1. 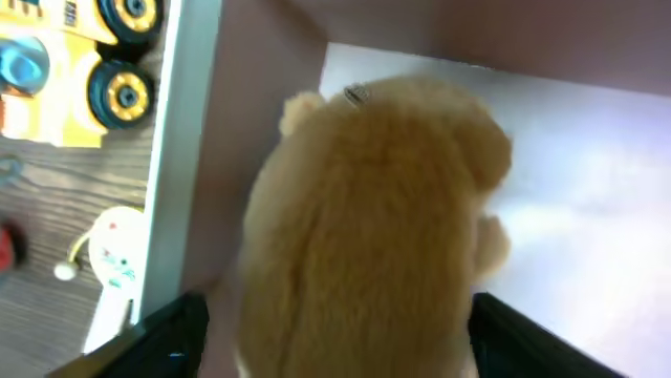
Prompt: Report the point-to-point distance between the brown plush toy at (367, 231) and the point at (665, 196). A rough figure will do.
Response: 13 cm.

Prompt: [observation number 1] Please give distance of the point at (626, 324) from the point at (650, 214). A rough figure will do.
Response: 5 cm.

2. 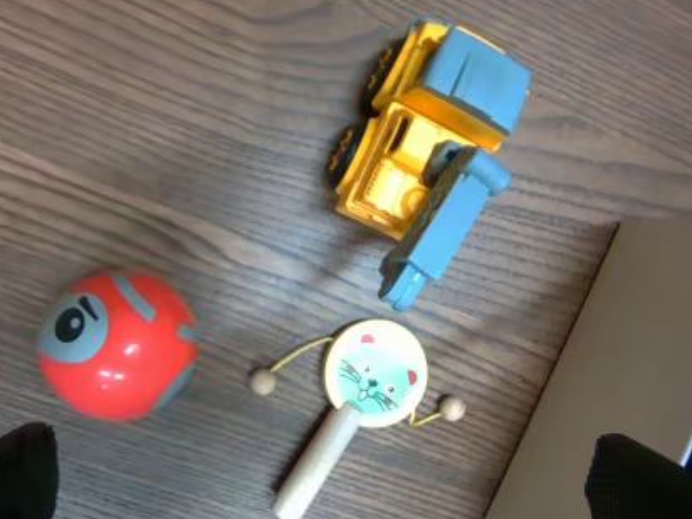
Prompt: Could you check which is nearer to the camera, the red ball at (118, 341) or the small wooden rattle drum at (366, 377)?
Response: The red ball.

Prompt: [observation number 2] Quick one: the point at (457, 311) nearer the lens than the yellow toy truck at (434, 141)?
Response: Nope.

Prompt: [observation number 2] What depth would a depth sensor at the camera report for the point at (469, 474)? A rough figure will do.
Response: 28 cm.

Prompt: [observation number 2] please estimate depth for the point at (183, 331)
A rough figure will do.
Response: 21 cm.

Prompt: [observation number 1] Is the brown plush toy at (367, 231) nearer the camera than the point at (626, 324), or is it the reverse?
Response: The brown plush toy at (367, 231).

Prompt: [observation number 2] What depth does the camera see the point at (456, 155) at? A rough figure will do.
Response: 21 cm.

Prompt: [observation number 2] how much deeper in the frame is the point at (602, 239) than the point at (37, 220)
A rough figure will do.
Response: 6 cm.

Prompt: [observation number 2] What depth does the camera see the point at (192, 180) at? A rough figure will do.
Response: 25 cm.

